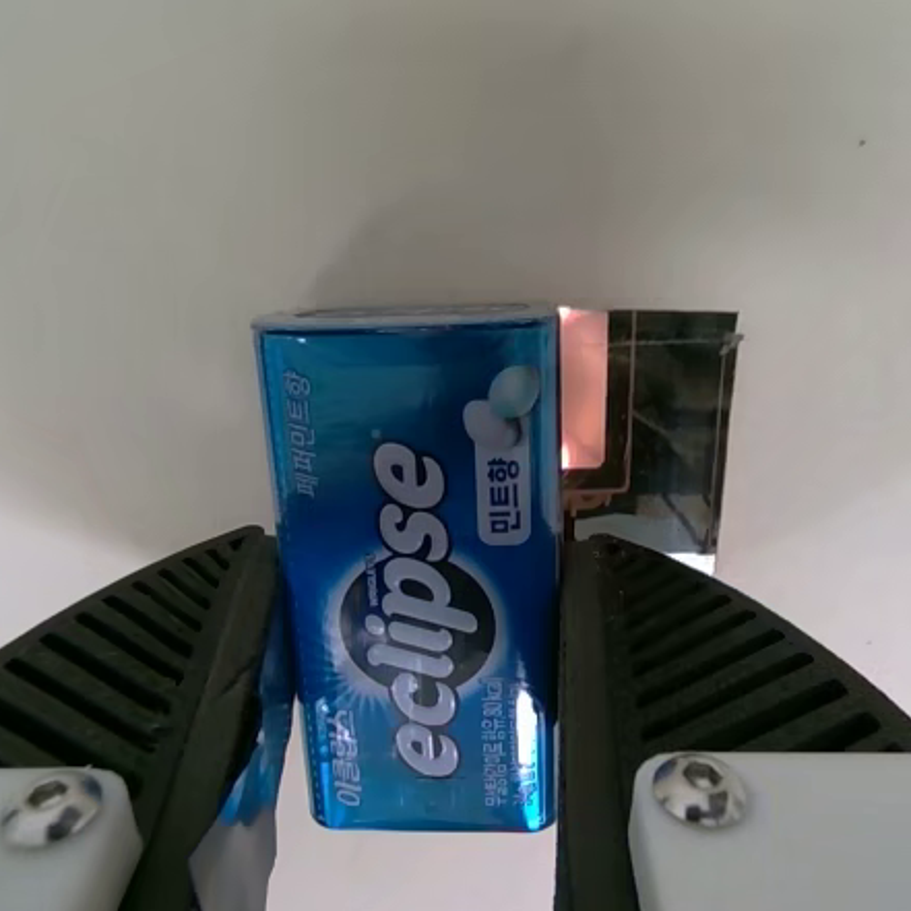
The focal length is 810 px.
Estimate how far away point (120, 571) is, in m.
0.14
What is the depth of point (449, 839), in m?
0.16
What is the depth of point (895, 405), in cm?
12.4
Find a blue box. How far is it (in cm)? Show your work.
Position in the image: (414, 418)
Endpoints: (283, 573), (555, 567)
Span in pixels = sqrt((555 - 283)^2 + (573 - 567)^2) = 272 px
True span ≈ 3.6 cm
Distance from the camera = focal length * true span / span in pixels = 810 * 3.6 / 272 = 10.7 cm
